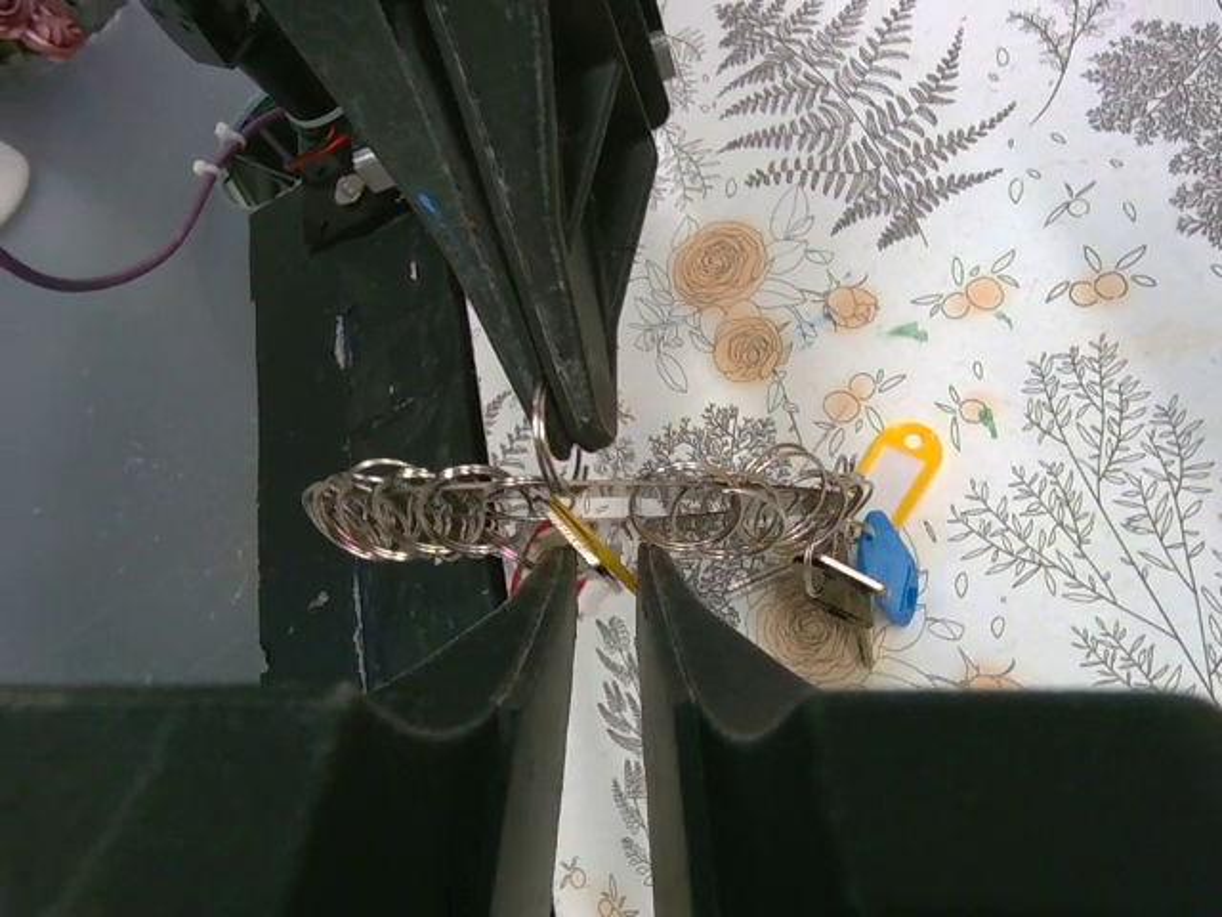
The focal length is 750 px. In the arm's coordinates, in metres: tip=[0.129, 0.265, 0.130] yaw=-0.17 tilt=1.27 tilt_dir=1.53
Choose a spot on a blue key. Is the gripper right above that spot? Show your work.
Blue key: at (884, 558)
Going straight down, the gripper lands at: (742, 643)
Offset right in the picture ≈ 0.048 m
Offset up in the picture ≈ 0.021 m
Picture right, in the arm's axes = (cos(yaw), sin(yaw)) = (cos(-0.17), sin(-0.17)) = (0.986, -0.169)
Picture up, in the arm's axes = (-sin(yaw), cos(yaw)) = (0.169, 0.986)
Move = offset right * picture right + offset up * picture up = 0.048 * (0.986, -0.169) + 0.021 * (0.169, 0.986) = (0.051, 0.013) m
New position = tip + move = (0.129, 0.265) + (0.051, 0.013) = (0.180, 0.278) m
Length of the move = sqrt(0.051^2 + 0.013^2) = 0.053 m
Lined up (within 0.02 m)? 0.053 >= 0.02, so no
